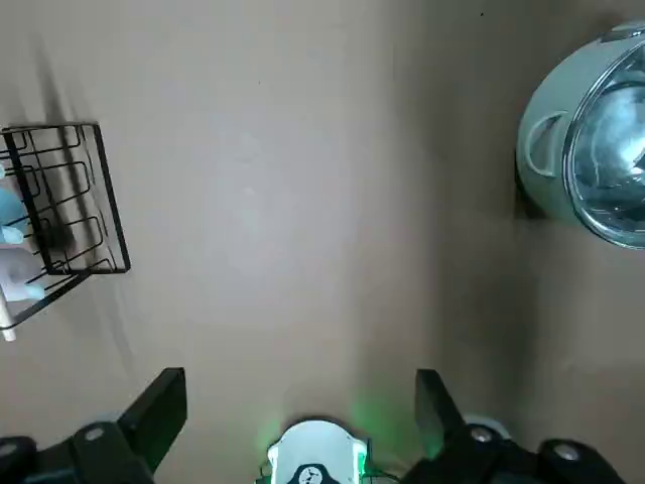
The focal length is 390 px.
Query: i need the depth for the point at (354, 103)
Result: 532 mm
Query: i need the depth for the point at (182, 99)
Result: 536 mm
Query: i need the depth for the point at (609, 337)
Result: 644 mm
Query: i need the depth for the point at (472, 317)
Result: 638 mm
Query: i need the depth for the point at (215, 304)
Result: 643 mm
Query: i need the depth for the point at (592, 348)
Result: 653 mm
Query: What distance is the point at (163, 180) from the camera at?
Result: 575 mm
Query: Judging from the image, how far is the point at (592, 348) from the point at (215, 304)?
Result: 635 mm
